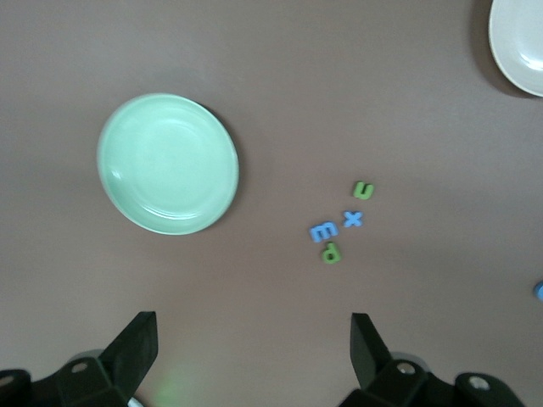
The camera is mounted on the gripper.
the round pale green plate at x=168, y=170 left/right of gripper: left
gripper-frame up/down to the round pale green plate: up: 0.088 m
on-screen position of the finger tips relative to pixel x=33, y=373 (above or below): above
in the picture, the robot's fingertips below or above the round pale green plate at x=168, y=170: below
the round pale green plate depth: 0.487 m
